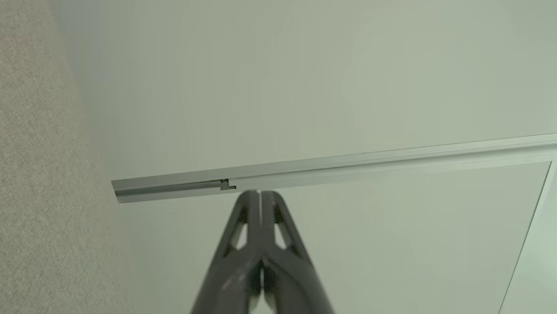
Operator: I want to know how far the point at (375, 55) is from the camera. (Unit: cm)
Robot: I'd say 70.5 cm.
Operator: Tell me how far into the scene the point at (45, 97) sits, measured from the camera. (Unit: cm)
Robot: The depth is 30.4 cm.
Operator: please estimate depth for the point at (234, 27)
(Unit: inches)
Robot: Its depth is about 25.8 in.
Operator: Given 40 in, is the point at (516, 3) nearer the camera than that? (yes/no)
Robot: Yes.
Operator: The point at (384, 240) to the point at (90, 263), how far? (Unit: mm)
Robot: The distance is about 750 mm.
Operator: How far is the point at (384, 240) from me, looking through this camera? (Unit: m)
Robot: The point at (384, 240) sits about 0.923 m away.
